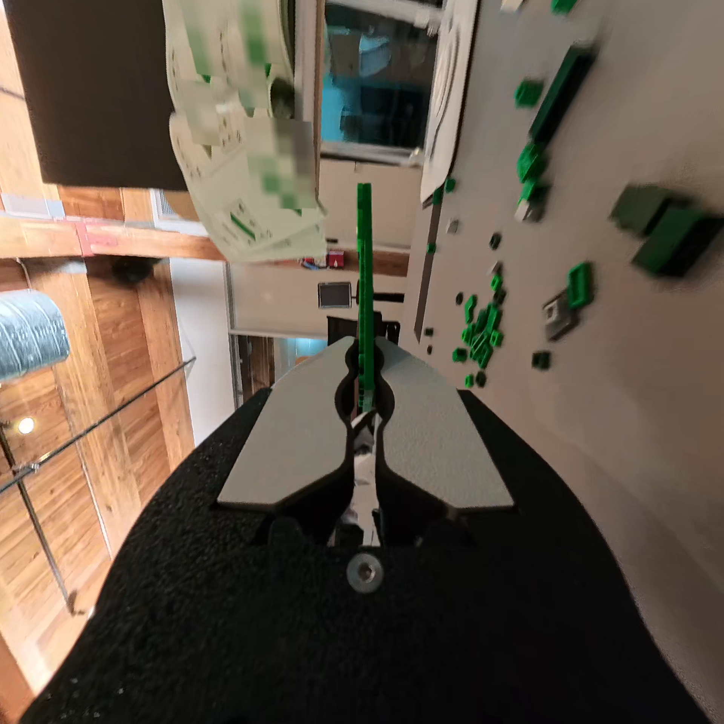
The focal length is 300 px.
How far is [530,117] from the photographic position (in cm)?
16.8

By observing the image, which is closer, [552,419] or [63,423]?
[552,419]

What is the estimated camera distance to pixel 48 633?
2.845 metres

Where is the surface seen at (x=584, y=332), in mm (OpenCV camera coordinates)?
(86, -11, 117)

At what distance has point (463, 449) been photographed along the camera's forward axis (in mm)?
76

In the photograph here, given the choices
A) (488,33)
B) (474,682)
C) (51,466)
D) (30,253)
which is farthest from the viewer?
(51,466)

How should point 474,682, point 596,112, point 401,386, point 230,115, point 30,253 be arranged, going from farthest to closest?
point 30,253 > point 230,115 > point 596,112 > point 401,386 > point 474,682

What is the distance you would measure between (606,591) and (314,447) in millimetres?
61

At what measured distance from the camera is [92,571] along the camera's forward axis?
130.45 inches

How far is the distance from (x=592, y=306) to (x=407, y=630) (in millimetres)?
122

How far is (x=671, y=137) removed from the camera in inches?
3.50

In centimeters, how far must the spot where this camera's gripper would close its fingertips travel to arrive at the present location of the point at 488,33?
29.0

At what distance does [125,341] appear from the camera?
356.4cm

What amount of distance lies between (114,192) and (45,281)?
4.636 feet

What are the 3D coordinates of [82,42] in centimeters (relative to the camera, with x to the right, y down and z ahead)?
(-36.1, -41.2, 39.2)

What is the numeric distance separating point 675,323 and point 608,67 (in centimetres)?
10.6

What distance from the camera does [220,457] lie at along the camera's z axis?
0.073 m

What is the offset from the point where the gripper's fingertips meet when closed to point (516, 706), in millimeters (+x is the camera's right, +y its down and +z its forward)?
(19, 52, -106)

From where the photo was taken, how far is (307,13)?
0.304 metres

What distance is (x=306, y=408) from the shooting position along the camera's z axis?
8.8 cm

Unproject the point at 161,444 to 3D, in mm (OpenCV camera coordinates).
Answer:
(-2888, 1179, 4368)

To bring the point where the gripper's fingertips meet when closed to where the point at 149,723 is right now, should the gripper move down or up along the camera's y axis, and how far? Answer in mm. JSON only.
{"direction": "down", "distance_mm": 52}

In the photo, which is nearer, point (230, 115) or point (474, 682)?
point (474, 682)

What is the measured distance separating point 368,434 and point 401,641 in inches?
20.18

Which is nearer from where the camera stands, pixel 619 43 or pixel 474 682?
pixel 474 682

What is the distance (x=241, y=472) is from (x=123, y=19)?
1.951ft

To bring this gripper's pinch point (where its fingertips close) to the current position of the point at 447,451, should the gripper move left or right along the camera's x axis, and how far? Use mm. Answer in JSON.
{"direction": "right", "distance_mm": 21}
